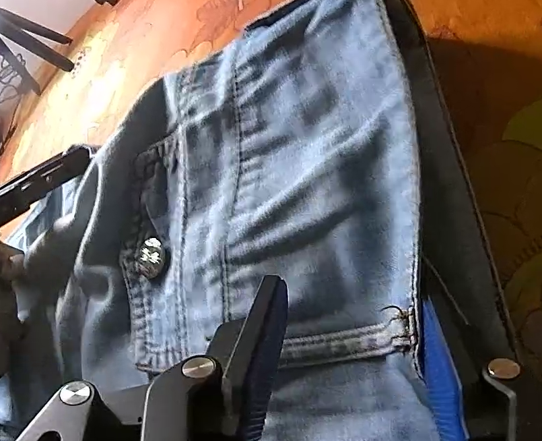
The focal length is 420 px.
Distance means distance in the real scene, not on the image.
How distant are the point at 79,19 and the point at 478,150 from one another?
2.037 ft

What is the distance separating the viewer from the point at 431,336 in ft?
0.298

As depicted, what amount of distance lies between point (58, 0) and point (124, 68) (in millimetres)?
315

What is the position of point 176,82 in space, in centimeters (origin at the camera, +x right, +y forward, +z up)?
(-5.1, 20.3, 7.0)

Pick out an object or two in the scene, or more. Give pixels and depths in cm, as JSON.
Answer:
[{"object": "pants", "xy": [289, 177], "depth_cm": 15.2}]

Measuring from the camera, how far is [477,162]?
14.7 cm

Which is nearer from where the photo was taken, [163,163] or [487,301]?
[487,301]

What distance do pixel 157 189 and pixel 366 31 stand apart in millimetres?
124

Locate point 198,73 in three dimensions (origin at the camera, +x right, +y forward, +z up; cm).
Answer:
(-3.8, 19.6, 7.2)

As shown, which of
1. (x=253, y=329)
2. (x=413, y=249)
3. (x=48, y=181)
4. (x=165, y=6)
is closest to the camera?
(x=253, y=329)

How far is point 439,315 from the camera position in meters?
0.090

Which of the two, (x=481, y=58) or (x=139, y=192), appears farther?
(x=139, y=192)

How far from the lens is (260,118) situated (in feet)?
0.551

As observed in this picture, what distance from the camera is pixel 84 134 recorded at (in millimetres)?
359

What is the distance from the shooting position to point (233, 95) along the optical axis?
7.01 inches

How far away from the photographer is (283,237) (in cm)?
14.6

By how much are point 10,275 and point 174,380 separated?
0.268 m

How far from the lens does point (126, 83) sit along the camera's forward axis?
13.18 inches
